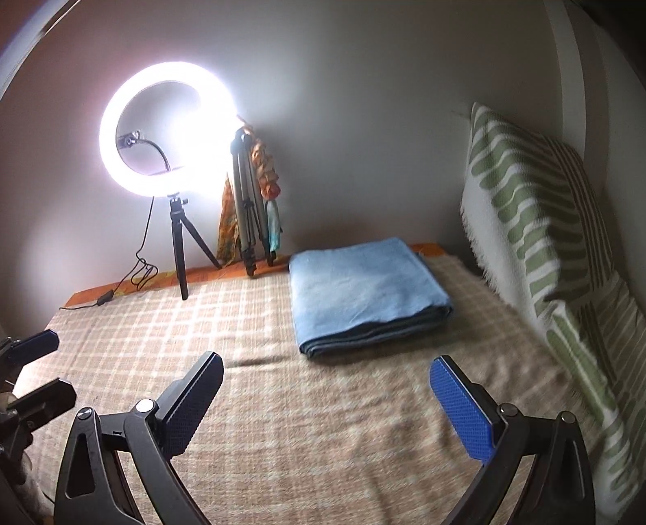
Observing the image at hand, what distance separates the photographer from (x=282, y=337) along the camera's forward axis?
364 mm

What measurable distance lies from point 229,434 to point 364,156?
557 millimetres

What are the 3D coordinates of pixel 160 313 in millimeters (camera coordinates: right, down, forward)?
(-318, 95, 409)

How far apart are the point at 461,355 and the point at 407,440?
0.160 meters

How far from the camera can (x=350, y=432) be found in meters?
0.229

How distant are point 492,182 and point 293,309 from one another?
50.3 centimetres

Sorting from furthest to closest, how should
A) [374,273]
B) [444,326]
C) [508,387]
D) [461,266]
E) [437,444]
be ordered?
[461,266] > [374,273] > [444,326] > [508,387] > [437,444]

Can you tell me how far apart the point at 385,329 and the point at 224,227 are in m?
0.402

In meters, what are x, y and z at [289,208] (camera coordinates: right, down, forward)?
(-0.074, -0.120, 0.547)

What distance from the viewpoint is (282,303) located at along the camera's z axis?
435mm

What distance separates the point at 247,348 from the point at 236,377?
0.054 metres

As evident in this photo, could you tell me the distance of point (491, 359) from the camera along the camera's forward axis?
11.46 inches

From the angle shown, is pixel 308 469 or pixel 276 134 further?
pixel 276 134

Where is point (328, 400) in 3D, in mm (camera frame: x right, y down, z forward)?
(7, 165, 269)

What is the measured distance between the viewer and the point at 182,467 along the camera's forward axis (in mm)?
174

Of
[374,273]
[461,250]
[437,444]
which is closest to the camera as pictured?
[437,444]

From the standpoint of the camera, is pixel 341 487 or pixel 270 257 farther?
pixel 270 257

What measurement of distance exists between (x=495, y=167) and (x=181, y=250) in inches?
27.75

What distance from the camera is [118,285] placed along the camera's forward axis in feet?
1.639

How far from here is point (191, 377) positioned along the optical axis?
7.8cm

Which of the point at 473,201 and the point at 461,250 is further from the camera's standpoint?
the point at 461,250

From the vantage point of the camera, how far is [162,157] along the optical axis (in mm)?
367

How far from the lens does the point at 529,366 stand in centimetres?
25.9
